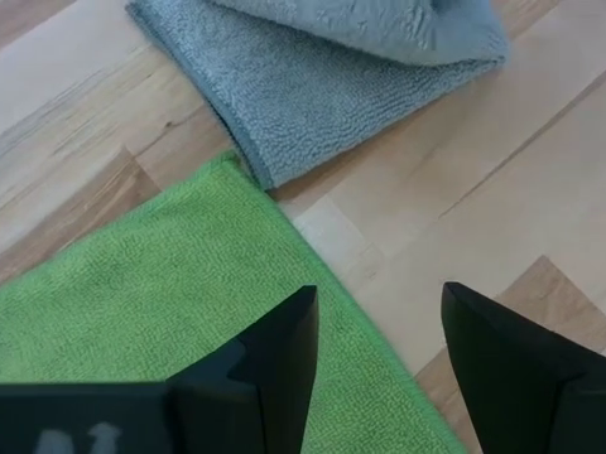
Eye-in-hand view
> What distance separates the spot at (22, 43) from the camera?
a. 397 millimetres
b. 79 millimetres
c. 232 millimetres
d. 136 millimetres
c.
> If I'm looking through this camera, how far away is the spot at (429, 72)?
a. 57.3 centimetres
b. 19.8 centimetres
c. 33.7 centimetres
b.
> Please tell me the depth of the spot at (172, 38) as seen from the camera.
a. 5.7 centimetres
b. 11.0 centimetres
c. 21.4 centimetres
c.
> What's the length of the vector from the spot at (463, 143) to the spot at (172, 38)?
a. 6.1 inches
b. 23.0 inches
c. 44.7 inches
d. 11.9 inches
a.
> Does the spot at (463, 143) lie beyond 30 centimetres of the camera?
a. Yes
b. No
b.
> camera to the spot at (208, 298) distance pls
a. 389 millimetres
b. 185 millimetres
b.
